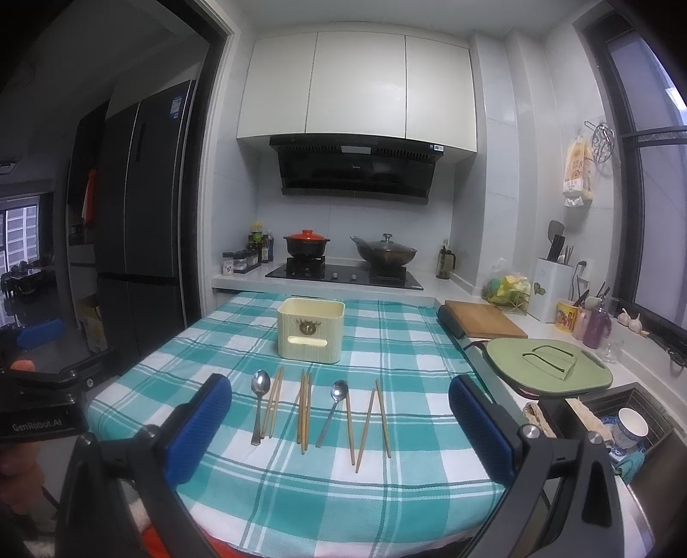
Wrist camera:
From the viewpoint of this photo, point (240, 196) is 1.332 m away.
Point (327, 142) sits 1.132 m from the camera.
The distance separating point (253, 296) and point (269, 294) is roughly 0.072 m.
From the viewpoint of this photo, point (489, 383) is 0.510 m away.
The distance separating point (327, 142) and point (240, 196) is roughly 0.569 m.
